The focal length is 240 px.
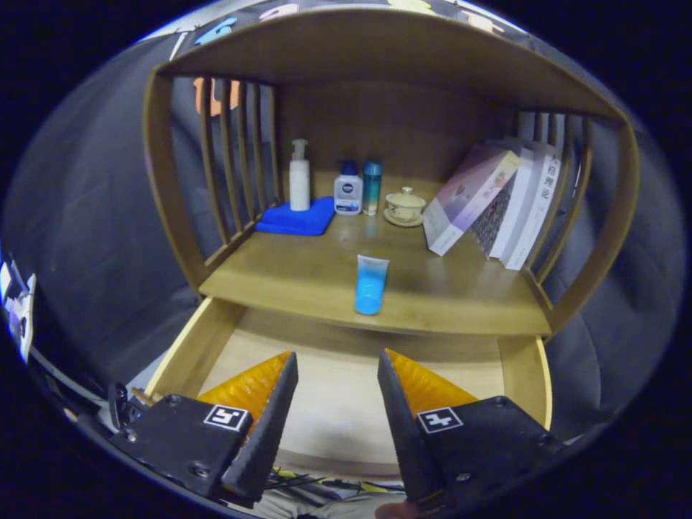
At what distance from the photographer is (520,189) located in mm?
299

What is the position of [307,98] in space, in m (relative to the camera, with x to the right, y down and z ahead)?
(-0.085, -0.422, 0.410)

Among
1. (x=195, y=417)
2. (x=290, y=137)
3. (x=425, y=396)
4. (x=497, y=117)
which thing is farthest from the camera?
(x=290, y=137)

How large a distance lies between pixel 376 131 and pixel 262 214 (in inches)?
12.87

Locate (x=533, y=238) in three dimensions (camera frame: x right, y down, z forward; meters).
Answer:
(0.330, -0.048, 0.318)

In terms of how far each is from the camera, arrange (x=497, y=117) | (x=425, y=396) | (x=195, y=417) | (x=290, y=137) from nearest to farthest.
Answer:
(x=195, y=417), (x=425, y=396), (x=497, y=117), (x=290, y=137)

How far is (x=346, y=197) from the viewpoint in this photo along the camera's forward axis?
1.745ft

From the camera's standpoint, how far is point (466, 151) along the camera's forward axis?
42.6 cm

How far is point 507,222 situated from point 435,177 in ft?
0.727

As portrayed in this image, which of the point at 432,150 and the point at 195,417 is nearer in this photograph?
the point at 195,417

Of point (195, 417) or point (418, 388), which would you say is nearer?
point (195, 417)

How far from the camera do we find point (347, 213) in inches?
21.67

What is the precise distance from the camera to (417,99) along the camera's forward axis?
370 mm

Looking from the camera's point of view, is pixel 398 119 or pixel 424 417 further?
pixel 398 119

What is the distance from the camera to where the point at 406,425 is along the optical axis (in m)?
0.064

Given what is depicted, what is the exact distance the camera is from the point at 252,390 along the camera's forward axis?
8.6 centimetres

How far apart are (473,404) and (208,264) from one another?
0.347 metres

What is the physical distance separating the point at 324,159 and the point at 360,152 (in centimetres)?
9.1

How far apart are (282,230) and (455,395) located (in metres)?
0.428

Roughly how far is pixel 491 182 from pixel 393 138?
0.839 feet

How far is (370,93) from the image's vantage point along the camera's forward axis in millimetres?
383

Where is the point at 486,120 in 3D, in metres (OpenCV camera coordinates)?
(0.308, -0.354, 0.358)

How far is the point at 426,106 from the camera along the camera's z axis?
37.8 centimetres
